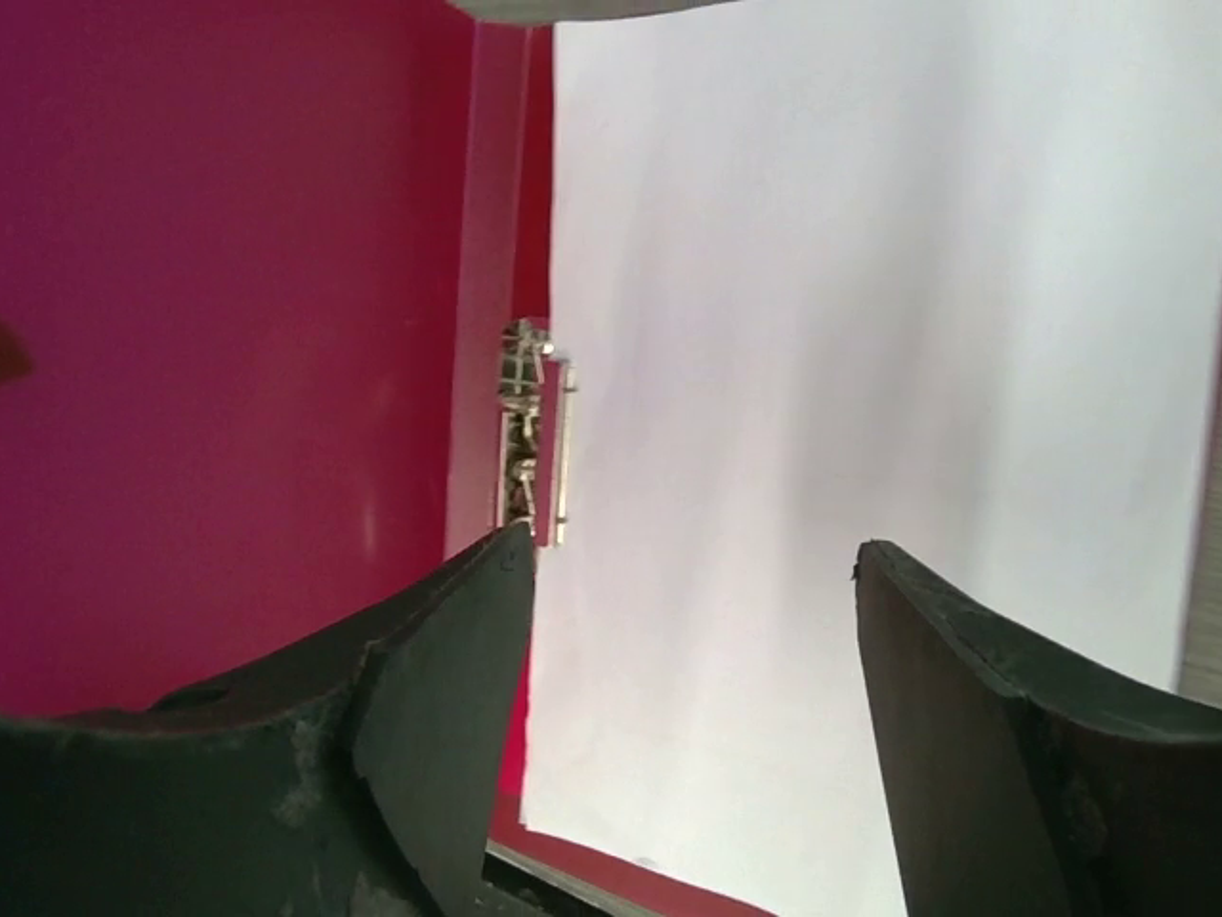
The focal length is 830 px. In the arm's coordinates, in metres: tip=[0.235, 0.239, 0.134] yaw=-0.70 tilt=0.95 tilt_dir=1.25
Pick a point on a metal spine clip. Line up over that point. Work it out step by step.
Metal spine clip: at (531, 449)
Going straight down, the gripper lands at: (874, 509)
Gap right in the picture: about -0.130 m
Gap up in the picture: about 0.017 m
Picture right, in the arm's axes = (cos(yaw), sin(yaw)) = (cos(-0.70), sin(-0.70)) = (0.765, -0.644)
Picture up, in the arm's axes = (-sin(yaw), cos(yaw)) = (0.644, 0.765)
Move = gap right * picture right + gap up * picture up = -0.130 * (0.765, -0.644) + 0.017 * (0.644, 0.765) = (-0.089, 0.097) m
Target = tip + move = (0.235, 0.239) + (-0.089, 0.097) = (0.146, 0.336) m
Distance to move = sqrt((-0.089)^2 + 0.097^2) = 0.132 m
Lined up to begin with (within 0.02 m)? 0.132 >= 0.02, so no
